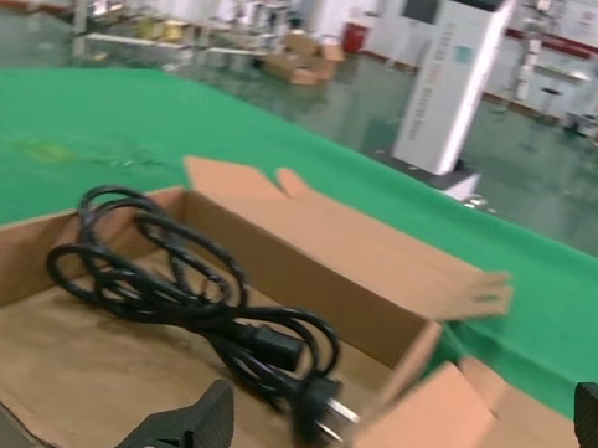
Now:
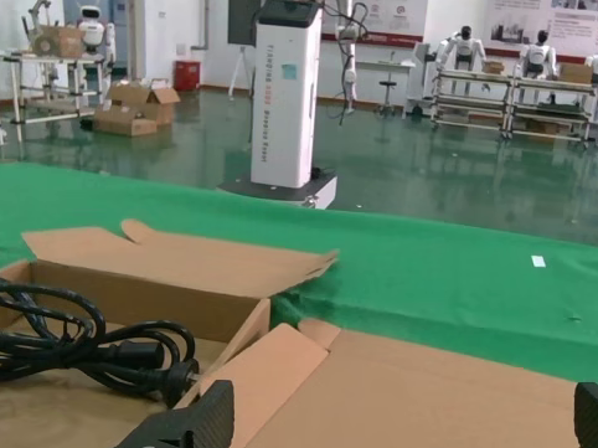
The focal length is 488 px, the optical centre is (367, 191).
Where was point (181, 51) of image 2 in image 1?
[355, 14]
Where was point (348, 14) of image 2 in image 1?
[540, 7]
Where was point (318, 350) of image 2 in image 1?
[482, 410]
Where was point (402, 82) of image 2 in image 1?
[567, 93]
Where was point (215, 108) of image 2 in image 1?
[371, 75]
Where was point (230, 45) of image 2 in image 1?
[402, 17]
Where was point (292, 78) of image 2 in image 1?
[463, 62]
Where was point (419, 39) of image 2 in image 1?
out of view
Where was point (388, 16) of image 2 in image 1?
[572, 21]
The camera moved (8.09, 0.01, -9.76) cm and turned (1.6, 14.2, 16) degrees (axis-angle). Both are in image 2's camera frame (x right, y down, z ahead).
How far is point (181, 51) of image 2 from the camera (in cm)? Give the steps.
Match in image 1: (355, 14)
Lens distortion: small
Corrected for the turn = (355, 14) rotated by (-1.6, -14.2, -16) degrees = (183, 49)
Shift in x = 183 - 181 = 2 px, too small to triangulate
Depth ≈ 681.9 cm
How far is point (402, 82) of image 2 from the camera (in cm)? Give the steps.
Match in image 1: (567, 93)
Lens distortion: small
Corrected for the turn = (567, 93) rotated by (-1.6, -14.2, -16) degrees = (407, 81)
Shift in x = 407 - 402 = 5 px, too small to triangulate
Depth ≈ 650.3 cm
